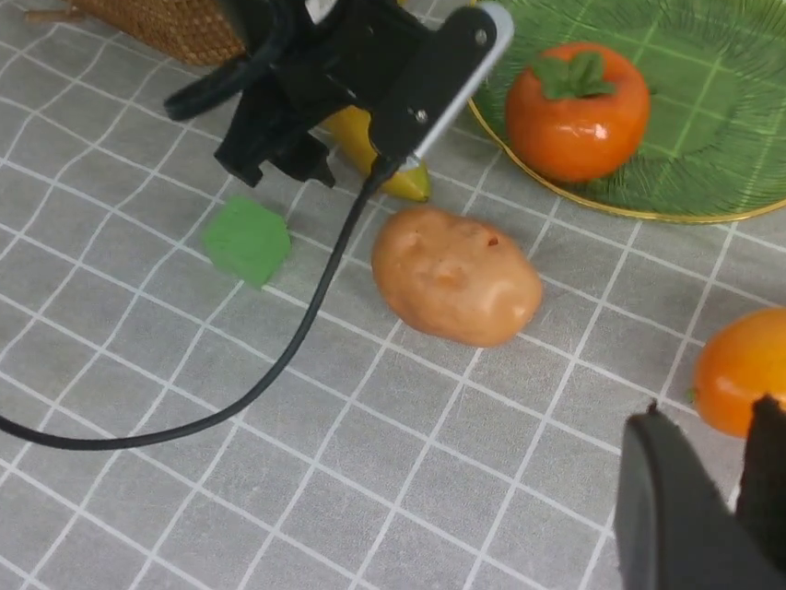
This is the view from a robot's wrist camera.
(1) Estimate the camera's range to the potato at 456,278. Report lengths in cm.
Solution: 42.6 centimeters
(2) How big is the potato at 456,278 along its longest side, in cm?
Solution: 9.2 centimeters
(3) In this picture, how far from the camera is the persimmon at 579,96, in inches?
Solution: 18.5 inches
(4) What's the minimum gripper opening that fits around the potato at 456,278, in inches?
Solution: 2.5 inches
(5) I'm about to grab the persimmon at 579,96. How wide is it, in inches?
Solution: 3.2 inches
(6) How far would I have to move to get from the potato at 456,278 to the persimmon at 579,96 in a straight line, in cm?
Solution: 13.2 centimeters
